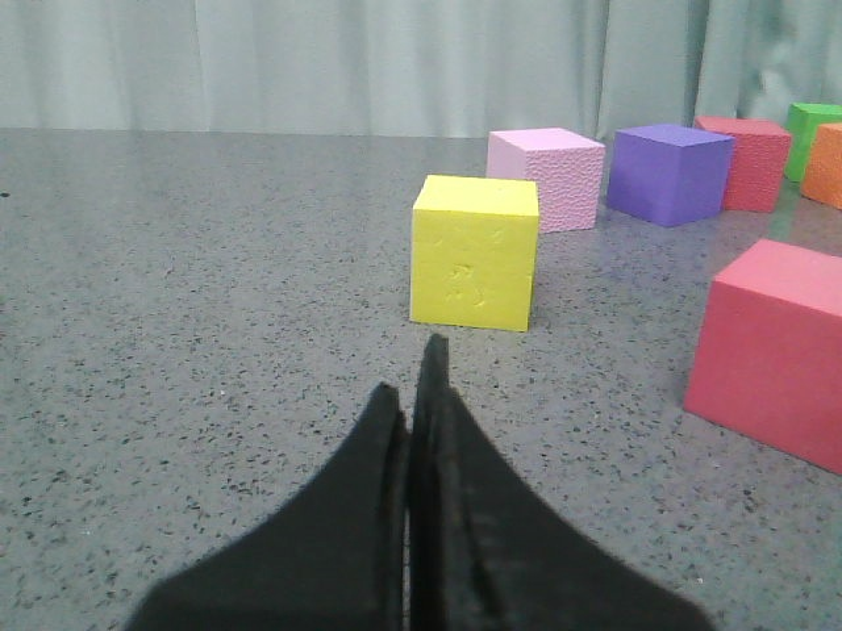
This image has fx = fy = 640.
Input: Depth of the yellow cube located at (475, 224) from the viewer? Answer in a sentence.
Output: The range from the camera to the yellow cube located at (475, 224) is 0.303 metres.
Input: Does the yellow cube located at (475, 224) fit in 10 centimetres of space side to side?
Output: Yes.
